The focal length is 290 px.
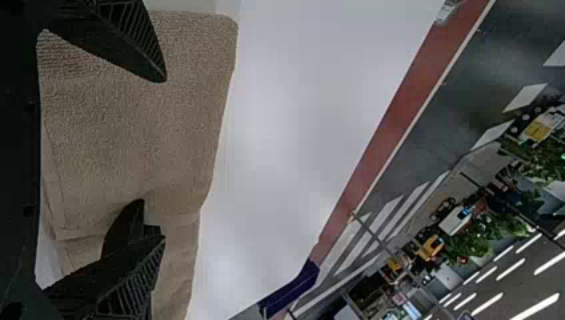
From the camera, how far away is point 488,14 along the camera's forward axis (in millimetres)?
2433

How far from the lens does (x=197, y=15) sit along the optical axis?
236 millimetres

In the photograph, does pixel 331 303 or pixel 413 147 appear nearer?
pixel 413 147

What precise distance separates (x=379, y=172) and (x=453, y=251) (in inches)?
298.04

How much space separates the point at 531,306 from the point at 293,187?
734.1cm

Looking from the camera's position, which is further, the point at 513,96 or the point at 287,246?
the point at 513,96

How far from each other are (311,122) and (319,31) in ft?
0.454

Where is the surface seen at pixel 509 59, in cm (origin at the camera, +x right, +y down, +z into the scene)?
(280.6, -123.0, 353.0)

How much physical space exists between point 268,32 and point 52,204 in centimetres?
25.8

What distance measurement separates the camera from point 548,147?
22.751ft

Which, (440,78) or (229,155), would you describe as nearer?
(229,155)

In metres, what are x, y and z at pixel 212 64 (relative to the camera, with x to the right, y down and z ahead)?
(-0.064, -0.086, 0.264)

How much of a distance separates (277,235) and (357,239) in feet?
15.097

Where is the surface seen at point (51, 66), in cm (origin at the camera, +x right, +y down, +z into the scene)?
(-15.8, -6.3, 19.4)

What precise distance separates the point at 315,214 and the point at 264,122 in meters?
0.376

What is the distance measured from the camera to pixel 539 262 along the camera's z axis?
22.525 feet

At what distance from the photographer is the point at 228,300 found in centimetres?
72.6

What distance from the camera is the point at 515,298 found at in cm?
630.7

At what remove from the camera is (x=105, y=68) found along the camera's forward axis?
0.712ft

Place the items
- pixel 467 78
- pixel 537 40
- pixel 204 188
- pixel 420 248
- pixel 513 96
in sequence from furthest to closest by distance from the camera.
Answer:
pixel 420 248
pixel 513 96
pixel 537 40
pixel 467 78
pixel 204 188

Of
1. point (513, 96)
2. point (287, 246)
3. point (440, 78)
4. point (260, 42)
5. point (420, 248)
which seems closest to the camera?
point (260, 42)

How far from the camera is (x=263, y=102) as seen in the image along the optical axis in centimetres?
35.0

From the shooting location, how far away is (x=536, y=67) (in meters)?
4.553
